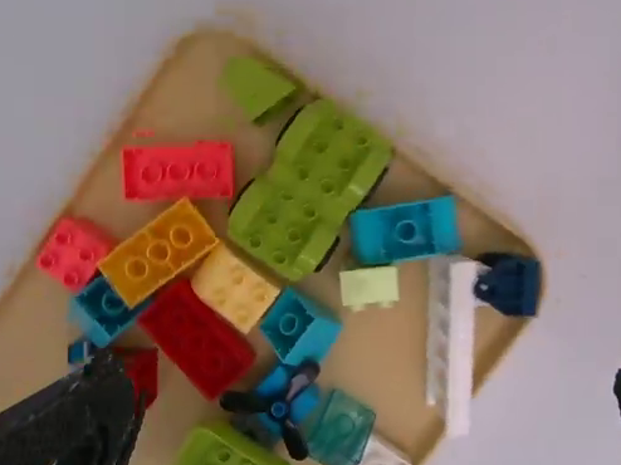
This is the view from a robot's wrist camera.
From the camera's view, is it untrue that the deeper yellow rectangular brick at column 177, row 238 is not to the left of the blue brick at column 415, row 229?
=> Yes.
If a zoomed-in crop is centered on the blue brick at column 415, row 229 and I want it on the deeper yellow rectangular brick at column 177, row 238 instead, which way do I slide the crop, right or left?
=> Left.
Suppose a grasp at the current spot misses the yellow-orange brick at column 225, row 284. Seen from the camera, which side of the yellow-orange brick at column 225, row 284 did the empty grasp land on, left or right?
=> Right.
